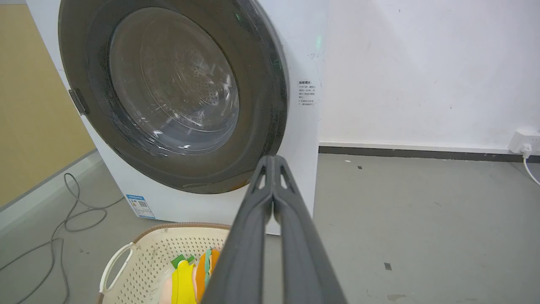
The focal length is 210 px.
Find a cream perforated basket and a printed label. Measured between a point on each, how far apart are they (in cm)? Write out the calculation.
Cream perforated basket: pixel (171, 240), depth ≈ 55.8 cm
Printed label: pixel (306, 87), depth ≈ 37.9 cm
Gap in the image plane ≈ 49.2 cm
Depth gap = 55.8 - 37.9 = 17.9 cm
Straight-line distance = √(gap in the image plane² + depth gap²) = √(49.2² + 17.9²) = 52.4 cm
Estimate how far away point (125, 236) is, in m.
0.703
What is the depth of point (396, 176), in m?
0.870
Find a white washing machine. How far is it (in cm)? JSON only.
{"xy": [192, 74], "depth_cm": 45.7}
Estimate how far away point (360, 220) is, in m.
0.701
